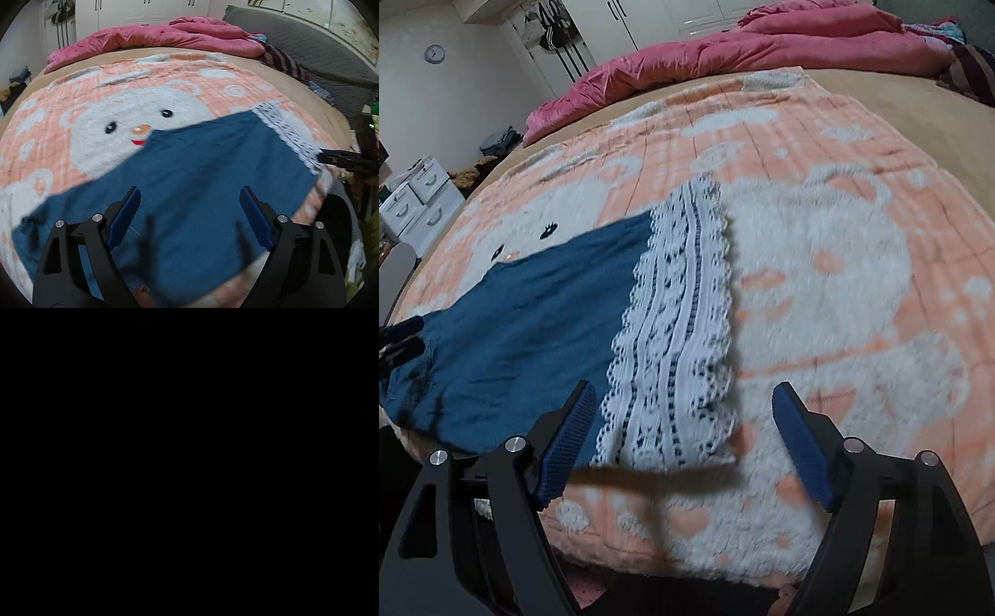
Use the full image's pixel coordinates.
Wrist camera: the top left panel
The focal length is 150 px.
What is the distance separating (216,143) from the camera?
233mm

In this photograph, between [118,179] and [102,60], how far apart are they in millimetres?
738

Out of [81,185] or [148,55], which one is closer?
[81,185]

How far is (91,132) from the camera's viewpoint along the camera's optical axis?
0.228m

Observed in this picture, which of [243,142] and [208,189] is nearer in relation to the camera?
[208,189]

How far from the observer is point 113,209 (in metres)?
0.078

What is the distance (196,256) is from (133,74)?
47.0 centimetres

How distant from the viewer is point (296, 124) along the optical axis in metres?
0.324

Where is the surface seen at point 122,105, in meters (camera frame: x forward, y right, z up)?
(0.289, -0.146, 0.103)

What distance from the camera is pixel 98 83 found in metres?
0.352

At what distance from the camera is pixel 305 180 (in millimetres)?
199

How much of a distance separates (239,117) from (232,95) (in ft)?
0.379

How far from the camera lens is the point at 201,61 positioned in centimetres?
49.1

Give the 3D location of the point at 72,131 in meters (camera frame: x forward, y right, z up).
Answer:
(0.221, -0.231, 0.041)

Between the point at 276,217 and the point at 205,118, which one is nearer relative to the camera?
the point at 276,217

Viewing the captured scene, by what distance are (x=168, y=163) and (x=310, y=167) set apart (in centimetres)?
27.3

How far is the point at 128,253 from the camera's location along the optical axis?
115mm
